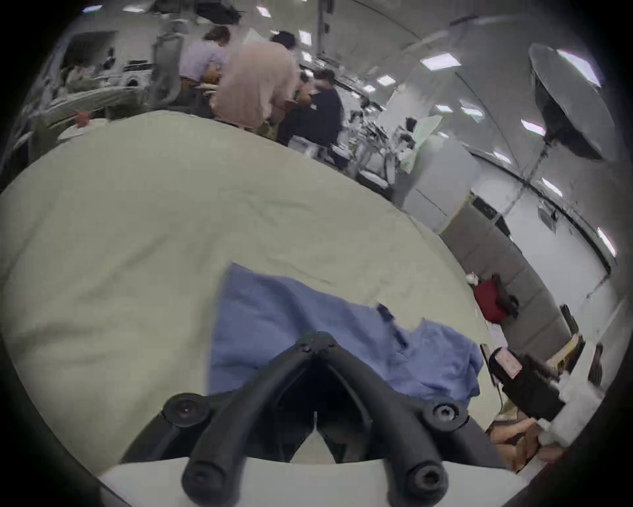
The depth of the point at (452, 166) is 8 feet.
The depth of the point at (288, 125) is 5 feet.
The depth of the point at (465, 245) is 3 feet.
